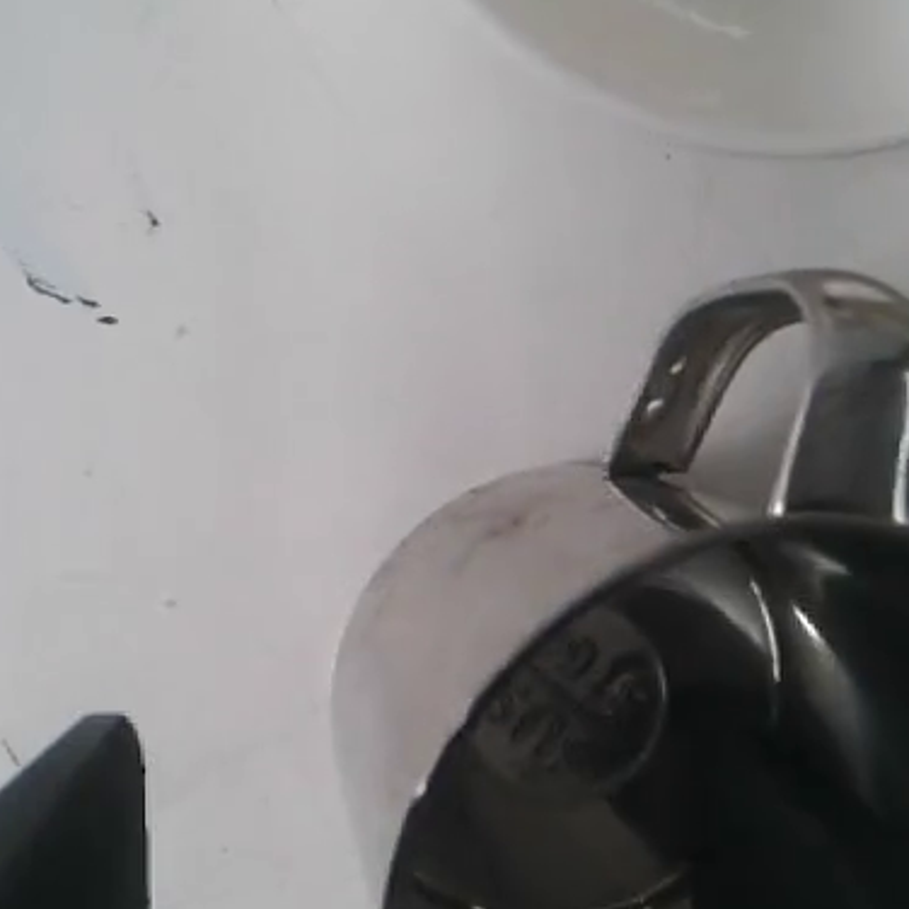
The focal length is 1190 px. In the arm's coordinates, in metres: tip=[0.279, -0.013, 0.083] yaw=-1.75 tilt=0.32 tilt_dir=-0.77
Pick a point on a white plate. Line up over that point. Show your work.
White plate: at (760, 54)
Where the gripper would land: (337, 649)
Offset right in the picture: about 0.069 m
Offset up in the picture: about 0.094 m
Picture right, in the arm's axes = (cos(yaw), sin(yaw)) = (cos(-1.75), sin(-1.75)) = (-0.178, -0.984)
Picture up, in the arm's axes = (-sin(yaw), cos(yaw)) = (0.984, -0.178)
Move = offset right * picture right + offset up * picture up = 0.069 * (-0.178, -0.984) + 0.094 * (0.984, -0.178) = (0.080, -0.085) m
Goal = tip + move = (0.279, -0.013) + (0.080, -0.085) = (0.359, -0.098) m
Distance to move = sqrt(0.080^2 + (-0.085)^2) = 0.117 m
Lined up to begin with (within 0.02 m)? 0.117 >= 0.02, so no
